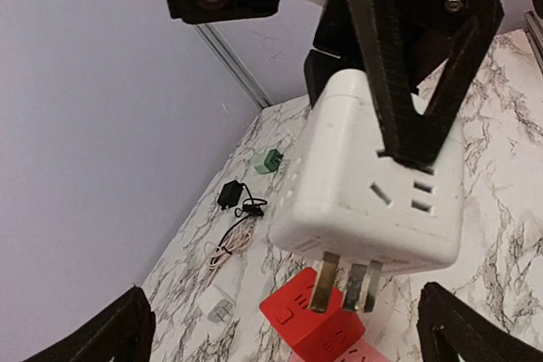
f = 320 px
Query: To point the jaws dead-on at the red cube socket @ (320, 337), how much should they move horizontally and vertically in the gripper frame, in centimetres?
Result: 2.8 centimetres to the right, then 13.7 centimetres down
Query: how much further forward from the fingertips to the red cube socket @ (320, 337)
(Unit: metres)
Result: roughly 0.068 metres
